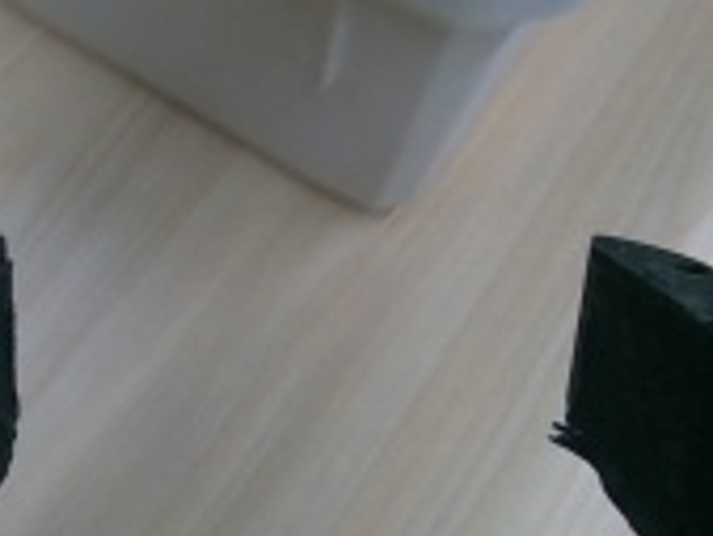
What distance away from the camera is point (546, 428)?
26.0cm

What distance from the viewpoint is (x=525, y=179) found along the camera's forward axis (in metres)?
0.29

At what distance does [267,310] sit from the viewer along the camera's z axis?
260 mm

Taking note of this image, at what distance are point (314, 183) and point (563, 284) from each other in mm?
77

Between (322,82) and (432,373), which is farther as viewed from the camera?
(432,373)

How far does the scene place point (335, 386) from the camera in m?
0.26

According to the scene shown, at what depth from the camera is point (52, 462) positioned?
0.777 ft

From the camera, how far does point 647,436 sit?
0.10 metres

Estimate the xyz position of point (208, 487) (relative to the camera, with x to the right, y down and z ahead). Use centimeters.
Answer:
(-4.0, 5.8, 24.2)

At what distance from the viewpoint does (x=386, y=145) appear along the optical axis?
9.05 inches

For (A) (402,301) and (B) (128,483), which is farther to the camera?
(A) (402,301)

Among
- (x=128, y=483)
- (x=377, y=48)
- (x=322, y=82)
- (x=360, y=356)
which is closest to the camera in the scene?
(x=377, y=48)

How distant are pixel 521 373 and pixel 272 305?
71 millimetres

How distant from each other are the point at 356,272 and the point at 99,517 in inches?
3.87

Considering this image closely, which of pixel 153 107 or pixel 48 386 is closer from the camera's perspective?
pixel 48 386

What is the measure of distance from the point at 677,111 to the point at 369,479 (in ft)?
0.50

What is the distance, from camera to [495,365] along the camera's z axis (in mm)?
264

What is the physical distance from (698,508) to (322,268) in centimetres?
18.4

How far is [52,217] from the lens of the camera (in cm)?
26.0

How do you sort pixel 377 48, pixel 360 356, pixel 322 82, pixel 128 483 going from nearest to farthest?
pixel 377 48
pixel 322 82
pixel 128 483
pixel 360 356

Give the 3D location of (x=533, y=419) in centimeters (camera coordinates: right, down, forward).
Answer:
(4.7, 4.1, 26.1)

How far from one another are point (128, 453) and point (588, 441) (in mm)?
161

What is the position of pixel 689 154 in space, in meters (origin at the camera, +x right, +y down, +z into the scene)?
(0.100, -0.035, 0.296)
